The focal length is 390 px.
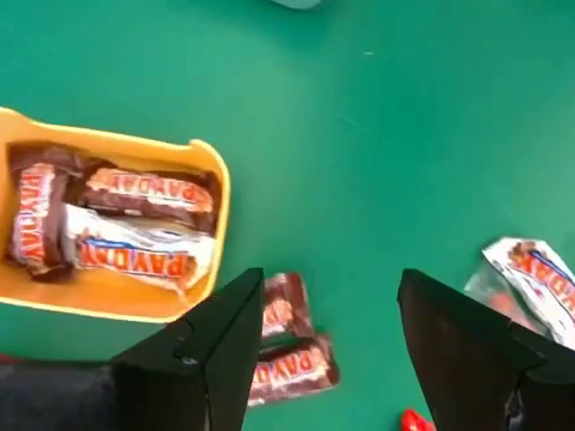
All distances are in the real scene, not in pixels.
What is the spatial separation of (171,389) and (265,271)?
0.744 ft

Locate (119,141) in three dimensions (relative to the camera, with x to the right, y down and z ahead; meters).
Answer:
(-0.104, -0.046, 0.239)

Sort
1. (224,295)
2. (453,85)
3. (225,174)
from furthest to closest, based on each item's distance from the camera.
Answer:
(453,85), (225,174), (224,295)

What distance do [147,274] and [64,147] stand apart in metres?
0.100

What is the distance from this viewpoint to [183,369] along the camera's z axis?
5.5 cm

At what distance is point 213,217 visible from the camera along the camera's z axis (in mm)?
252

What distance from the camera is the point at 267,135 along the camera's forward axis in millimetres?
284

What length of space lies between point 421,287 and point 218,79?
0.795ft

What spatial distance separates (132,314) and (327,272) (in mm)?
132

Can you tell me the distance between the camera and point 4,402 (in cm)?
3.6

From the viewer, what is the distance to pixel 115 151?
250 millimetres

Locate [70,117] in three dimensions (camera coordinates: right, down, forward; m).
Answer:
(-0.155, -0.069, 0.274)

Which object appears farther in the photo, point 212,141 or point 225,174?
point 212,141

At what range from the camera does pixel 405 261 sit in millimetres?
283

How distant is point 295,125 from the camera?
0.286m

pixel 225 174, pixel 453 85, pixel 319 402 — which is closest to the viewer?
pixel 225 174

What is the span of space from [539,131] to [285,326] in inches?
9.68

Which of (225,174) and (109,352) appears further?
(109,352)

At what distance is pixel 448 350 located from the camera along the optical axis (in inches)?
2.96

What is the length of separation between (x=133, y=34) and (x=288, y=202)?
0.552 feet

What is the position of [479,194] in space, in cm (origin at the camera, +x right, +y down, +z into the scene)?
(14.5, -1.6, 29.2)

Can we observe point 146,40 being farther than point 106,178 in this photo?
Yes

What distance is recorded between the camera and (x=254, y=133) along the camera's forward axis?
11.16 inches
